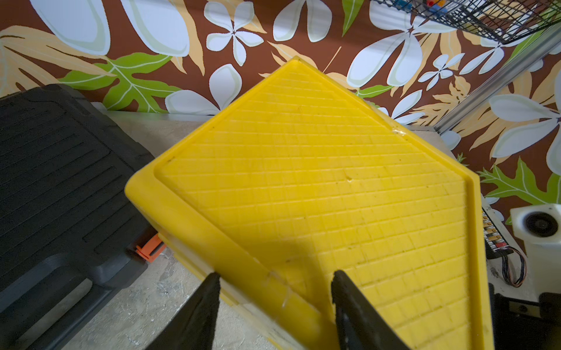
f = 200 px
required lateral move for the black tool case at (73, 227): left
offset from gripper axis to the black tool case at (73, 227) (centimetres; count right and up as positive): [-21.2, -5.2]
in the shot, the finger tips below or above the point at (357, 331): above
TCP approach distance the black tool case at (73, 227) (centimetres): 9.4
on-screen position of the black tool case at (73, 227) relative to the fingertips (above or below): above
